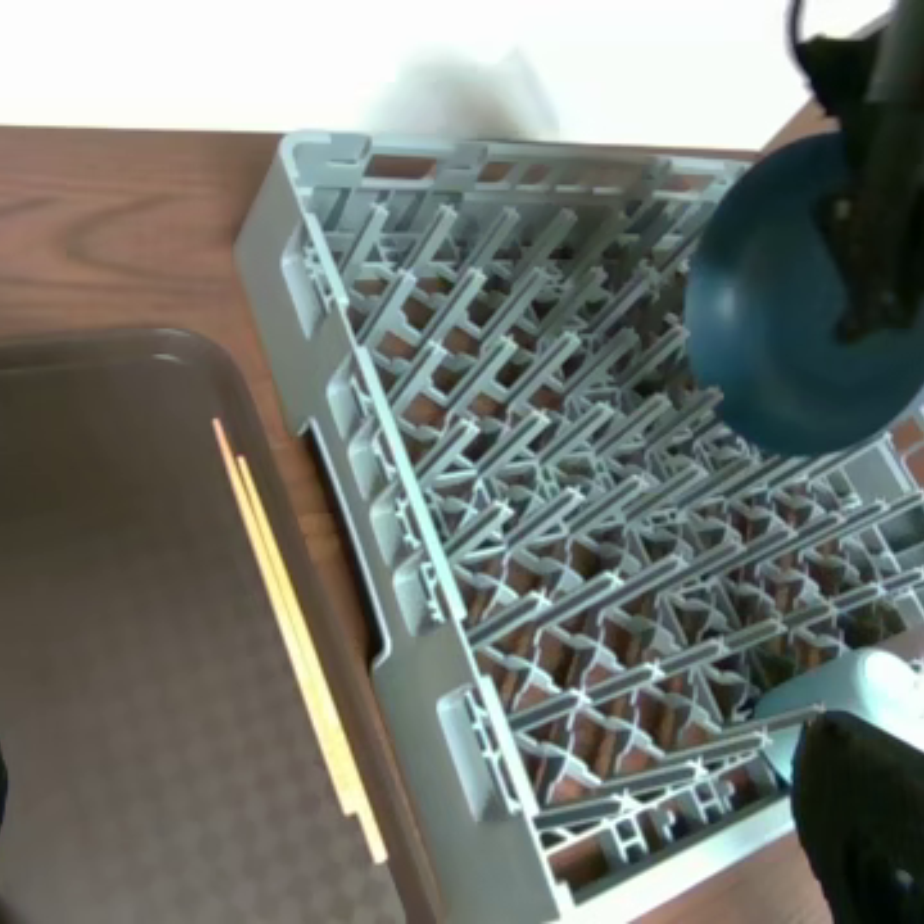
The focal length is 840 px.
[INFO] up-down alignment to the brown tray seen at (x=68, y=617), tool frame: Down: 18.7 centimeters.
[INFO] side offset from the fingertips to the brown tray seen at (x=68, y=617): Left: 17.1 centimeters.
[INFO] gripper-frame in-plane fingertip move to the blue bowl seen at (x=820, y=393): Right: 22.0 centimeters, down: 8.8 centimeters.
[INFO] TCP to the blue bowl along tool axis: 33.9 centimeters.
